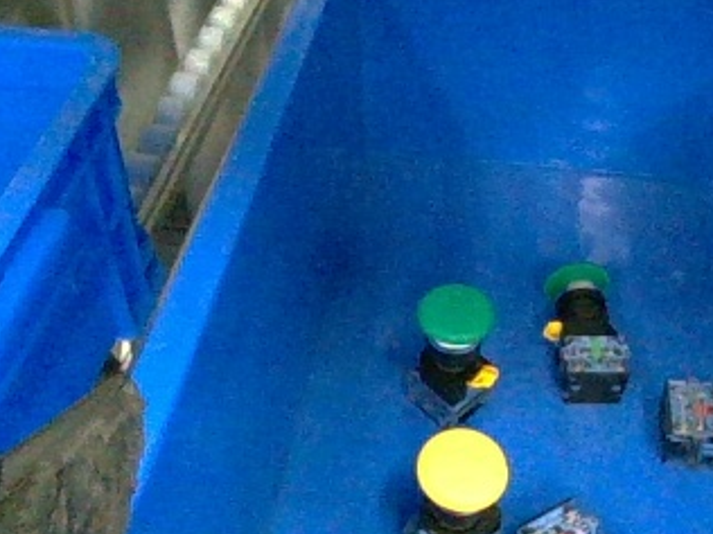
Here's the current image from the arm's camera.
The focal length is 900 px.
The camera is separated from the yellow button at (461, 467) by 41 cm.
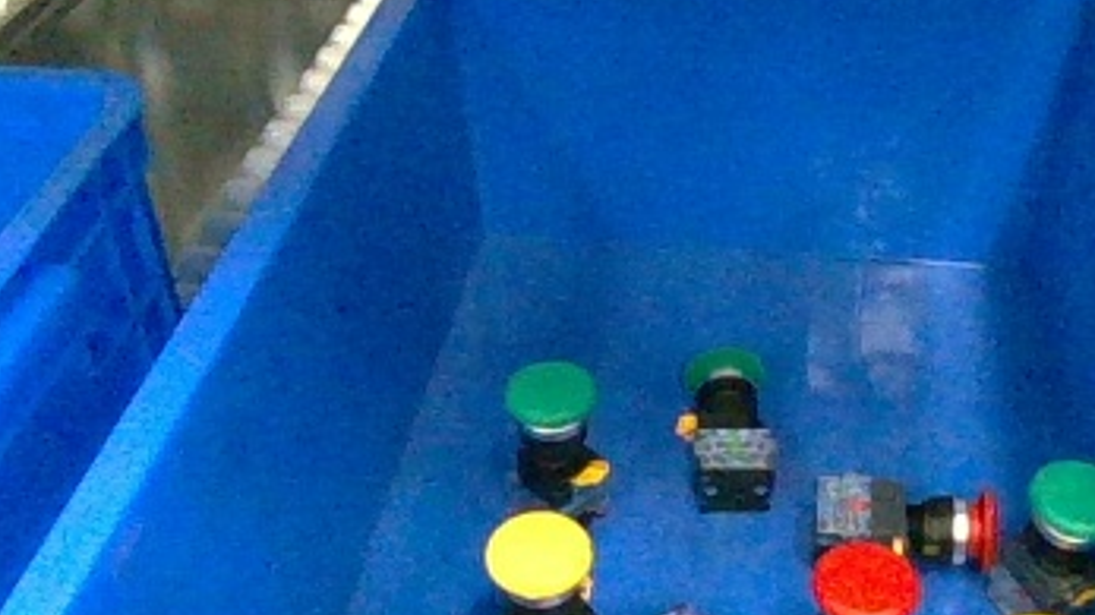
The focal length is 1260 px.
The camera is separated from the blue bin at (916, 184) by 70 cm.
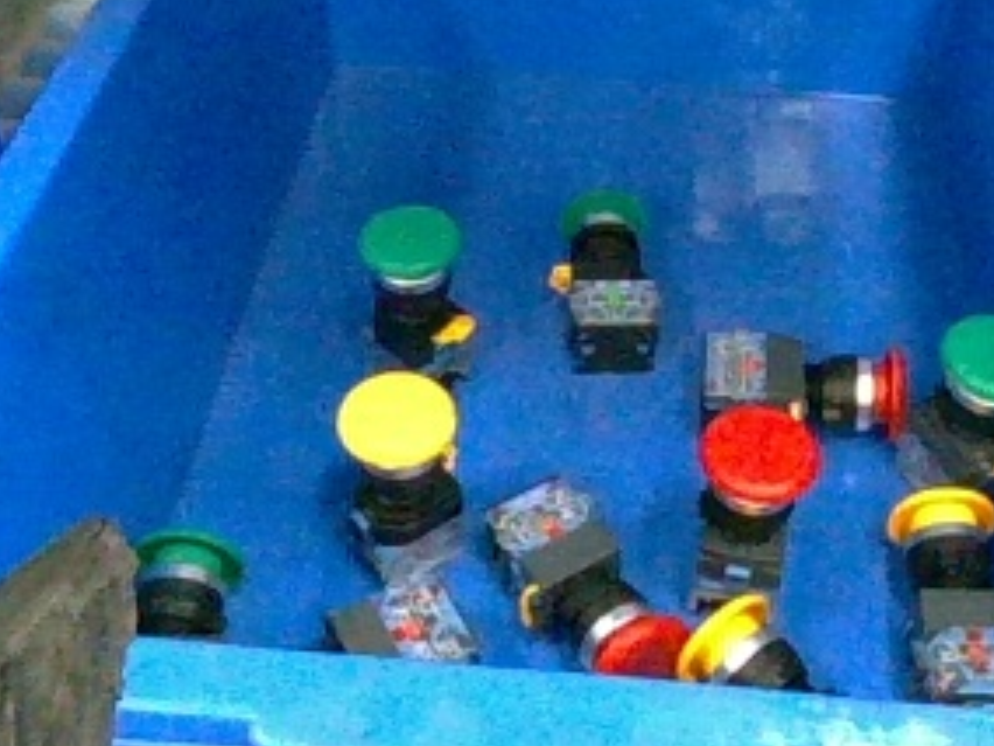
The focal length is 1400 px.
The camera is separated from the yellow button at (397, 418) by 47 cm.
